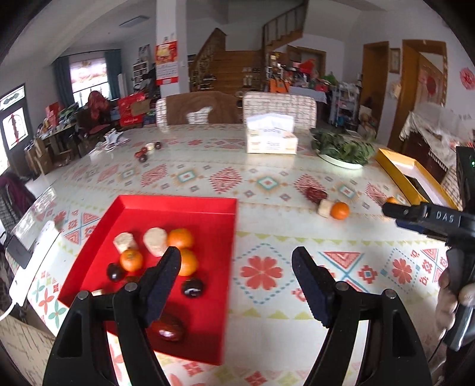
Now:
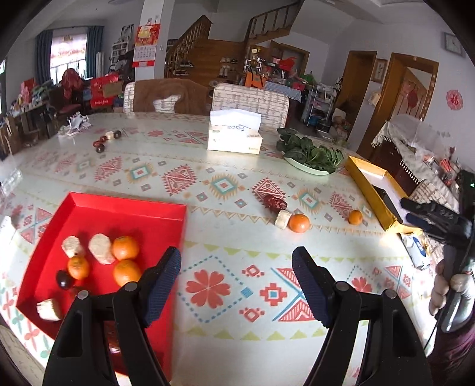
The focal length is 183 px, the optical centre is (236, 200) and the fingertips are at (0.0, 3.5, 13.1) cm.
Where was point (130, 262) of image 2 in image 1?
[187, 251]
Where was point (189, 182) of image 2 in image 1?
[235, 182]
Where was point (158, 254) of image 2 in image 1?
[212, 244]
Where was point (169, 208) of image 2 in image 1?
[220, 204]
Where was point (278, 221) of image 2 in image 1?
[321, 210]
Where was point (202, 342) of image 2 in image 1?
[257, 323]
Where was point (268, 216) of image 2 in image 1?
[312, 207]
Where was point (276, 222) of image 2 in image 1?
[319, 211]
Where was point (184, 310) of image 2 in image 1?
[239, 294]
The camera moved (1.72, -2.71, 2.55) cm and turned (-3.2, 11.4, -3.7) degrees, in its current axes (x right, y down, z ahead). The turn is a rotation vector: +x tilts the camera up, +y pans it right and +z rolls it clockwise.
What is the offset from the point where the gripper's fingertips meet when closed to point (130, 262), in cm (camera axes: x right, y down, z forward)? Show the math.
Match in image 1: (187, 251)
Lens distortion: too large to triangulate
Estimated depth ≈ 17.9 cm
Right of the camera ≈ -12.5 cm
Down from the camera ≈ 7.3 cm
Offset = (right, down, depth) - fingertips = (-12.5, 7.3, 17.9) - (0.0, 3.5, 13.1) = (-12.5, 3.8, 4.8) cm
Would the fingertips close on that exact spot? no
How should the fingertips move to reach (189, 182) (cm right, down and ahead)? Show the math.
Match in image 1: (235, 182)
Lens distortion: small
With the camera's turn undone = (235, 182) rotated by (3.2, -11.4, 3.7) degrees = (199, 170)
Shift in y = 170 - 182 = -12 px
Pixels from centre = 170 - 200 = -30 px
Depth = (focal length * move down - pixels from centre * move ahead) / shift = (183 * (-2.71) - (-30) * 2.55) / (-12) = (-495.93 - (-76.5)) / (-12) = -419.43 / (-12) = 35.0 cm
Right of the camera ≈ -9.2 cm
Down from the camera ≈ -3.4 cm
Offset = (right, down, depth) - fingertips = (-9.2, -3.4, 35.0) - (0.0, 3.5, 13.1) = (-9.2, -6.9, 21.9) cm
Would the fingertips close on that exact spot? no
